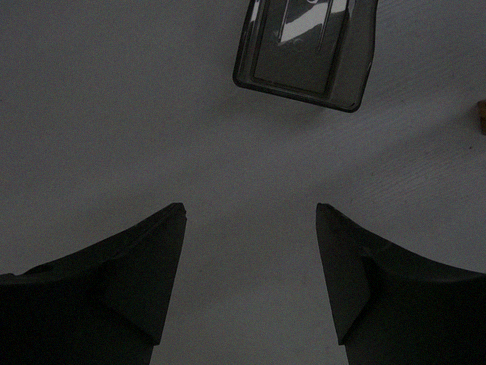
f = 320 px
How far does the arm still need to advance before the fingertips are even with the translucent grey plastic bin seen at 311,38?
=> 15.4 centimetres
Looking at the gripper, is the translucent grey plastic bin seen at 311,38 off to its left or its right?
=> right
